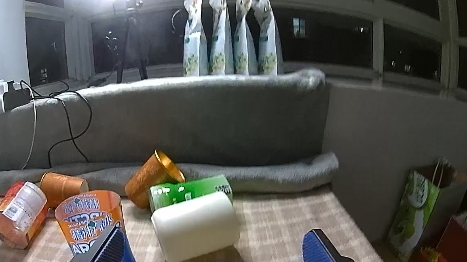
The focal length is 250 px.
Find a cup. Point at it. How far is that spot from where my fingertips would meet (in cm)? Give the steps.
Where the fingertips would meet: at (213, 232), depth: about 12.9 cm
Cup: at (159, 169), depth: about 37.3 cm
Ahead = object depth - fingertip depth = 37.3 - 12.9 = 24.4 cm
Right of the fingertips: about -7.9 cm
Down from the fingertips: about -2.7 cm
Total distance = sqrt(ahead^2 + right^2 + down^2) = sqrt(24.4^2 + (-7.9)^2 + (-2.7)^2) = 25.8 cm
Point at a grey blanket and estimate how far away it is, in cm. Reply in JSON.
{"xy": [301, 176], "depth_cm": 41.3}
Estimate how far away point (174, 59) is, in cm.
115.8
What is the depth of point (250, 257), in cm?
30.0
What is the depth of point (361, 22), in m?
1.02
